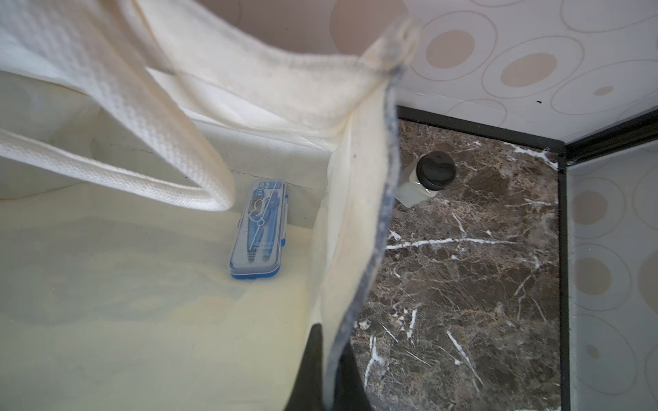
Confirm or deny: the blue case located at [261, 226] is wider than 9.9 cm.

no

